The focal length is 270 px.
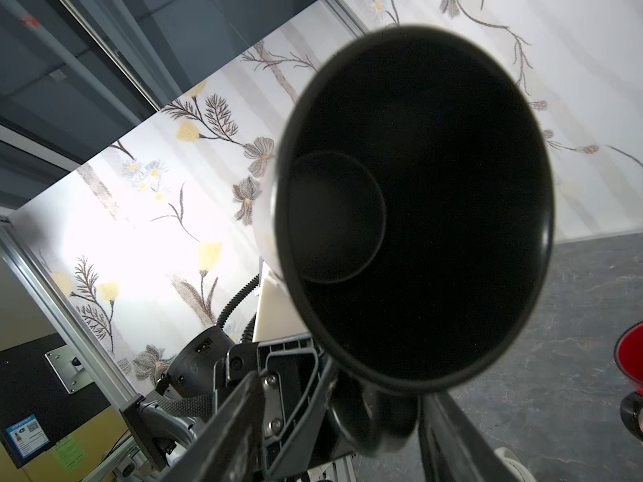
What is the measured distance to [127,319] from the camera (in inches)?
26.97

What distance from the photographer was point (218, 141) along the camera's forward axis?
74.6cm

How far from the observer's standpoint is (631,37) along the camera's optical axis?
1.234 feet

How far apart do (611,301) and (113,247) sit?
3.374 ft

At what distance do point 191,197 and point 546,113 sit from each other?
0.845 meters

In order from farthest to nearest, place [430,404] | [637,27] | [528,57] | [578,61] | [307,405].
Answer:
[528,57] → [578,61] → [637,27] → [307,405] → [430,404]

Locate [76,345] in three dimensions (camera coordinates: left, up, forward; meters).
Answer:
(0.538, -0.215, 0.644)

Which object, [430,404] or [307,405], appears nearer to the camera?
[430,404]

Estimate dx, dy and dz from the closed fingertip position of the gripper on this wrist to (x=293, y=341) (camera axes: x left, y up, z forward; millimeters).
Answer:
(20, -7, 64)

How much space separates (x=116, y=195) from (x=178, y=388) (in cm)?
64.5

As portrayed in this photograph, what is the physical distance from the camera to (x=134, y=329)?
0.684m

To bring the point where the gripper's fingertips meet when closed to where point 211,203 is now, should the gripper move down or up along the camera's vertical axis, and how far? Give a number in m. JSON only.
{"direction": "up", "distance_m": 0.141}

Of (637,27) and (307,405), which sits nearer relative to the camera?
(307,405)

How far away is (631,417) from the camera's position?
9.18 inches

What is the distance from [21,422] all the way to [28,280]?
276 millimetres

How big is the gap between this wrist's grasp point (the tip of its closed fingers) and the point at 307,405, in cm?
5.9

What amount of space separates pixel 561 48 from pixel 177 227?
890mm

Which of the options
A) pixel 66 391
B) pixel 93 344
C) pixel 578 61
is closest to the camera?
pixel 578 61

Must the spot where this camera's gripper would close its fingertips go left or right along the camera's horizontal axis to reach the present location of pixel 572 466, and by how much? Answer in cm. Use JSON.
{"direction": "right", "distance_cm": 28.8}

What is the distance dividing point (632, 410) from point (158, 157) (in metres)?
0.930

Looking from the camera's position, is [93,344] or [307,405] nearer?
[307,405]

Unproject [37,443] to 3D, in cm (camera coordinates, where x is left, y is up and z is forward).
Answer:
(59.2, -39.6, 62.3)

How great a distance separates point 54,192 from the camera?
0.704 metres

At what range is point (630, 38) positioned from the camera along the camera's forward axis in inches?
14.87

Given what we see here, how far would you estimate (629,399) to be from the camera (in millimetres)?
239

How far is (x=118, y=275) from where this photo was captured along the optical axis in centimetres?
69.4

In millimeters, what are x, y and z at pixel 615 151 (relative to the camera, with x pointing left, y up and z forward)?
(-564, 160, 480)
